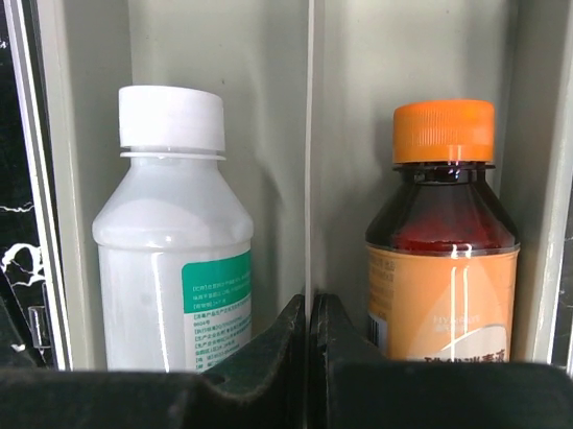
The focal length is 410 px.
Can u tell how long the orange cap is
(Unit: metres) No need to be exact. Return JSON.
Answer: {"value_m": 0.03}
What's the as-the-crow-flies distance from the orange cap at [434, 130] to the white bottle at [172, 232]? (Unit: metres) No need to be exact. Return JSON.
Answer: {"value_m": 0.07}
